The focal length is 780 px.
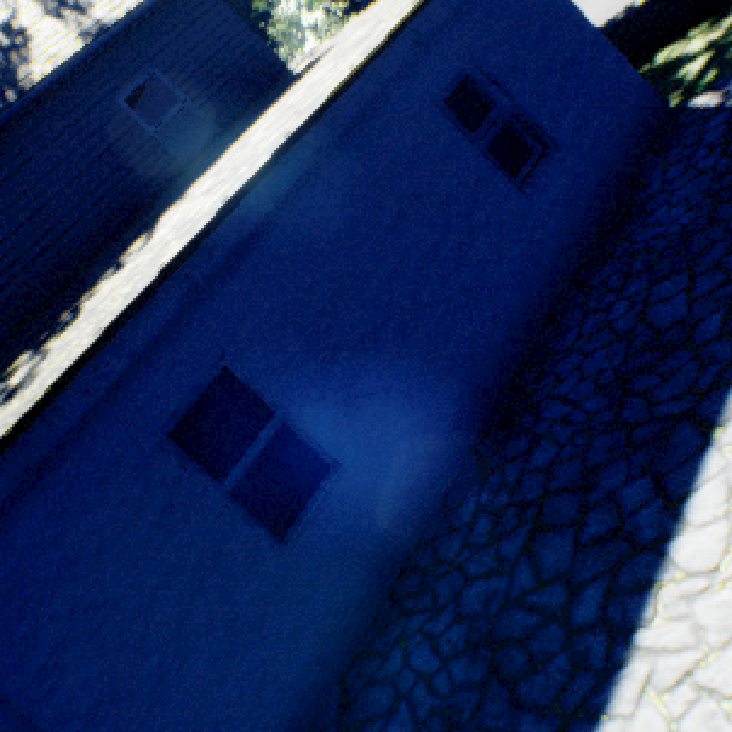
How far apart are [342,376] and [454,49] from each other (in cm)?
439

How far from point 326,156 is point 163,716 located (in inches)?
209

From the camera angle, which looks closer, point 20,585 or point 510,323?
point 20,585

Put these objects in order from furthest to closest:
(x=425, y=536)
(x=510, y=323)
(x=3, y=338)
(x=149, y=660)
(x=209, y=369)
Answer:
(x=3, y=338) → (x=510, y=323) → (x=425, y=536) → (x=209, y=369) → (x=149, y=660)

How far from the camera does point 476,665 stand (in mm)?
5723

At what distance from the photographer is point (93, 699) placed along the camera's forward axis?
593 cm

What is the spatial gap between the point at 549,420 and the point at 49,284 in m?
7.57

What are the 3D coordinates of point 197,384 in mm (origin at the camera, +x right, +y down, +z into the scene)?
(-1497, 142, 6755)

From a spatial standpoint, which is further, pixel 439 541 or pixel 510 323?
pixel 510 323

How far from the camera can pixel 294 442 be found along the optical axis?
7478mm

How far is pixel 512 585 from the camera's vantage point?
19.8ft

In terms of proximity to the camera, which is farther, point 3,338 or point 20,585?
point 3,338

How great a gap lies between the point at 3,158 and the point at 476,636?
31.4 feet

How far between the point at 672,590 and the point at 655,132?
750 cm

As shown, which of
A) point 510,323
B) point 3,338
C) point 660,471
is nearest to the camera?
point 660,471

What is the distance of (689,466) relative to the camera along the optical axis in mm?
5520

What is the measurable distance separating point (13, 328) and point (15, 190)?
7.08 feet

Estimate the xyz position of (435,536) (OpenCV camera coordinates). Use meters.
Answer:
(0.59, 1.52, 7.39)

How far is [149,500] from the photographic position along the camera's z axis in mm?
6388

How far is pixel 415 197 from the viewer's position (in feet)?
27.5

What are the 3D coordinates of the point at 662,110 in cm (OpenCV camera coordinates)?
(400, -353, 1075)

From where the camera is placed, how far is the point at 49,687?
5.79m

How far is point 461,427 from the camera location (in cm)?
807
